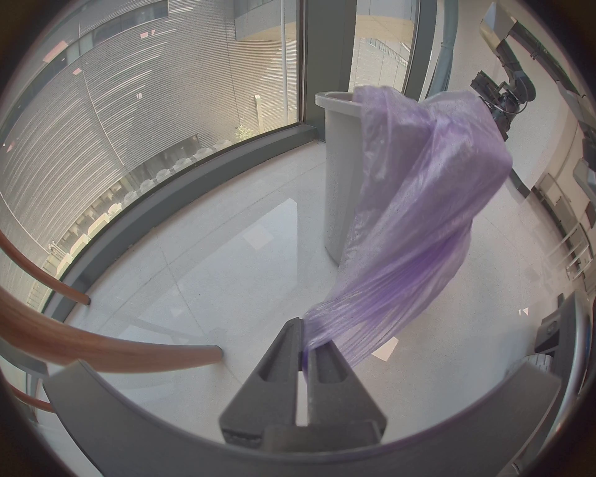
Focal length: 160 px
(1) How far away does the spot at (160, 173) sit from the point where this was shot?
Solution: The spot at (160, 173) has a depth from the camera of 0.348 metres.
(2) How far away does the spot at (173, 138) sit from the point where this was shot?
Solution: The spot at (173, 138) has a depth from the camera of 0.324 metres.
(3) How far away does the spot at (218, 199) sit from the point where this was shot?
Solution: The spot at (218, 199) has a depth from the camera of 0.389 metres.
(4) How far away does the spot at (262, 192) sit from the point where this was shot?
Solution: The spot at (262, 192) has a depth from the camera of 0.403 metres.
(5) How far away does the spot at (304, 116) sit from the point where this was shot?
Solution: The spot at (304, 116) has a depth from the camera of 0.545 metres.
